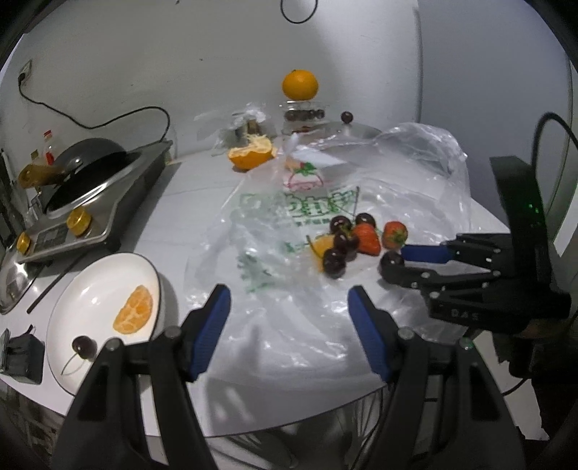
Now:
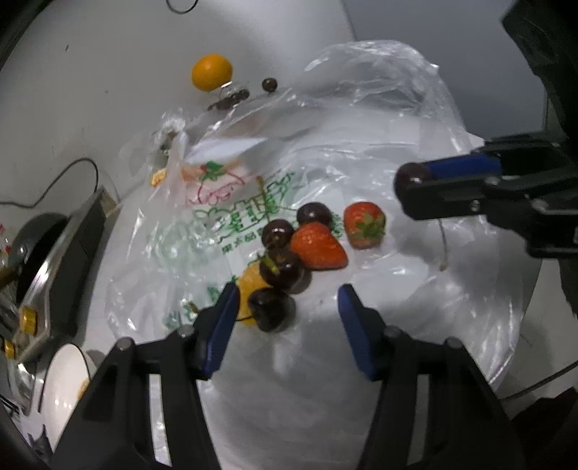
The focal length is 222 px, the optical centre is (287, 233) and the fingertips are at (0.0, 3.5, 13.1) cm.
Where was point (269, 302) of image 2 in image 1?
[338, 256]
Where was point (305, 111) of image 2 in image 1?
[379, 155]
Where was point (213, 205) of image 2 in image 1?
[292, 192]
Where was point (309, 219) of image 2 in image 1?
[363, 221]
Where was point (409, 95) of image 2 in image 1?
[444, 166]
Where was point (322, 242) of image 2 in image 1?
[371, 235]
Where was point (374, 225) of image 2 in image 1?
[401, 236]
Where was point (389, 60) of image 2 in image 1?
[439, 144]
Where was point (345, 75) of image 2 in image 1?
[410, 142]
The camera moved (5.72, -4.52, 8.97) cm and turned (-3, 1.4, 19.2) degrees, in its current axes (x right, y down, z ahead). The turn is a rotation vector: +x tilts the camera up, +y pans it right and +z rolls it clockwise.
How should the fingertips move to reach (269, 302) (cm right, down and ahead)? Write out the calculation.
Match in image 1: (338, 256)
Lens distortion: small
With the camera's turn undone = (338, 256) rotated by (3, -1.4, -19.2) degrees = (335, 227)
Disparity in y = 227 - 302 = -75 px
Pixels from centre = 227 - 233 = -6 px
Depth = (focal length * move down - pixels from centre * move ahead) / disparity = (222 * (-4.52) - (-6) * 8.97) / (-75) = (-1003.44 - (-53.82)) / (-75) = -949.62 / (-75) = 12.7 cm
Right of the camera ≈ -1.1 cm
Down from the camera ≈ 4.1 cm
Offset = (right, down, depth) - fingertips = (-1.1, 4.1, 12.7) - (0.0, 3.5, 13.1) = (-1.1, 0.6, -0.4) cm
Is that point where the fingertips would close? yes
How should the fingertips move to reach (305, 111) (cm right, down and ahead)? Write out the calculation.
Match in image 1: (379, 155)
Lens distortion: too large to triangulate
Estimated depth ≈ 17.5 cm
Right of the camera ≈ 1.6 cm
Down from the camera ≈ -10.9 cm
Offset = (right, down, depth) - fingertips = (1.6, -10.9, 17.5) - (0.0, 3.5, 13.1) = (1.6, -14.4, 4.4) cm
Is that point where the fingertips would close? no
